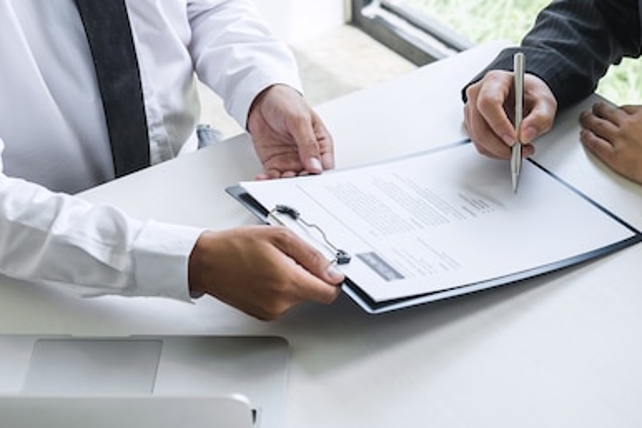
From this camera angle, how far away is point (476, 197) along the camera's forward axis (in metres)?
1.39

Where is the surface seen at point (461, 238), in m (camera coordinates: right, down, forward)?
(0.16, 0.03, 1.31)

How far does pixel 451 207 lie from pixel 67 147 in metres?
0.55

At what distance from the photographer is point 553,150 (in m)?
1.49

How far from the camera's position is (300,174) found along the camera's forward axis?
4.78ft

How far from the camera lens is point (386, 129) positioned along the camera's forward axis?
1553mm

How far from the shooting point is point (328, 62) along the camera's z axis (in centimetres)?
329

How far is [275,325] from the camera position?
49.2 inches

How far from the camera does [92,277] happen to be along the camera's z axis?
1277mm

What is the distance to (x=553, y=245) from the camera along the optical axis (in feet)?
4.31

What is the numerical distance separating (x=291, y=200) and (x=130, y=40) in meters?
0.35

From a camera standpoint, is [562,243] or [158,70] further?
[158,70]

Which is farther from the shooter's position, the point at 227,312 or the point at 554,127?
the point at 554,127

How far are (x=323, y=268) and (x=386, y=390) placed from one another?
0.49 feet

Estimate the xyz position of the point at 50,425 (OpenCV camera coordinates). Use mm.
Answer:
(-205, 160, 915)

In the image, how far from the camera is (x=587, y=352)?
3.89 ft

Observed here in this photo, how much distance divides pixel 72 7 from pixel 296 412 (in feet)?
2.18

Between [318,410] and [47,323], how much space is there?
32 centimetres

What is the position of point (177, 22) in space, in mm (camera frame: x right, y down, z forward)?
(-203, -271, 1690)

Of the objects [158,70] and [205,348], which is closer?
[205,348]

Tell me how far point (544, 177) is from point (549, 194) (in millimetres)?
37
